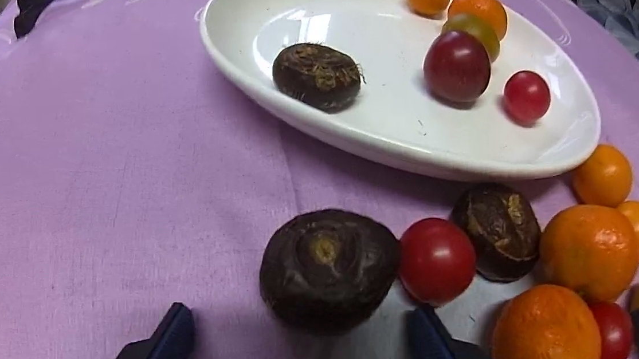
Question: A robot computes the horizontal offset from the dark chestnut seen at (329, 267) to the green tomato seen at (463, 22) in image pixels, with x increasing rightward. Is that offset negative or positive?
Answer: Positive.

Question: To close the gap between the dark chestnut and the dark red fruit seen at (456, 66) by moving only the dark chestnut, which way should the arm slide it in the image, left or right?
Answer: Right.

Question: For an observer way out past the red cherry tomato seen at (437, 252) and the green tomato seen at (463, 22), facing the camera, which would be the background object, the green tomato seen at (463, 22) or the red cherry tomato seen at (437, 252)?
Answer: The red cherry tomato.

Question: If the dark chestnut were put where the green tomato seen at (463, 22) is and the green tomato seen at (463, 22) where the dark chestnut is, would the green tomato seen at (463, 22) be moving toward the camera?
Answer: Yes.

